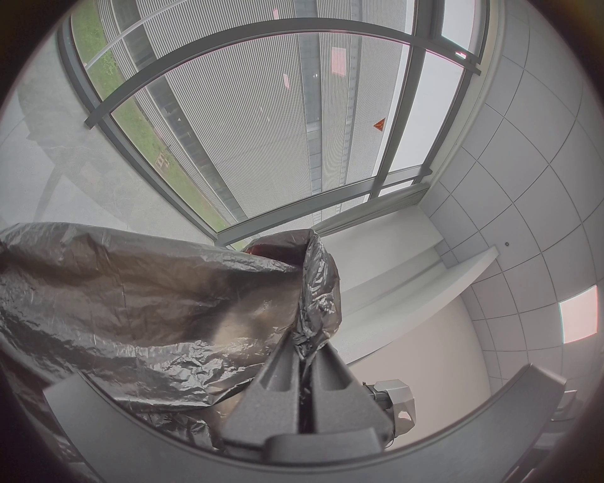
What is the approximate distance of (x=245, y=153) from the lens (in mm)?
1030

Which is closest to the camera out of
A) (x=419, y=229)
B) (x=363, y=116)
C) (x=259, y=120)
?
(x=259, y=120)

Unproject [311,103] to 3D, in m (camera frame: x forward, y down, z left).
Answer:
(0.862, -0.905, -0.062)

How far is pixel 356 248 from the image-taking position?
208.7 centimetres

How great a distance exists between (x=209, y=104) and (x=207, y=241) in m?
1.13

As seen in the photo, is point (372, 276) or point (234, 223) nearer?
point (234, 223)

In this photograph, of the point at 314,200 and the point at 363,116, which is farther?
the point at 314,200

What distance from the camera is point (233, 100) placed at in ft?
2.27

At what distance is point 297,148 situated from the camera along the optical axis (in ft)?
3.78

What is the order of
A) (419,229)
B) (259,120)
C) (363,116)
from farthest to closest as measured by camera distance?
(419,229), (363,116), (259,120)

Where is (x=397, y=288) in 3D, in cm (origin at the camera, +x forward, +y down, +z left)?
(198.2, 63.8, -130.1)

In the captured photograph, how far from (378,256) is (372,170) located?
1088mm

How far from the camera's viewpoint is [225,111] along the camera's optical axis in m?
0.73

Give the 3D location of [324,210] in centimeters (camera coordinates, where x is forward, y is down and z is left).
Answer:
(186.3, -35.9, -25.2)

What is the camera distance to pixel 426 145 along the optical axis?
1.43 metres

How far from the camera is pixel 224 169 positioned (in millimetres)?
1066

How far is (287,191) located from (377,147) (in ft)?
3.31

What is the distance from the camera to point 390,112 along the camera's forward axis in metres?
1.03

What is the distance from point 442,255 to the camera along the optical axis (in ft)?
6.81

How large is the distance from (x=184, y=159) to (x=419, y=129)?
6.815ft

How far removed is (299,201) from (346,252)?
902mm

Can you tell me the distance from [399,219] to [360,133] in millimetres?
1500
